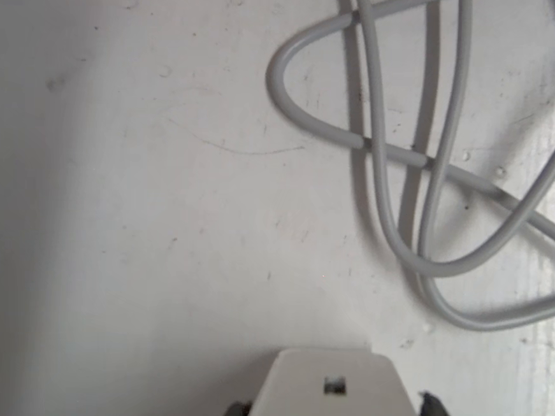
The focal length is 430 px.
[INFO] camera-to-point at (x=478, y=328) distance: 11.9 centimetres
[INFO] the point at (x=133, y=267) distance from lens: 13.6 centimetres
[INFO] straight-line distance the point at (x=133, y=267) to the point at (x=342, y=229): 6.3 centimetres
[INFO] the point at (x=416, y=366) depth estimate: 12.5 centimetres
[INFO] Euclidean the point at (x=478, y=328)–the point at (x=323, y=216): 5.4 centimetres
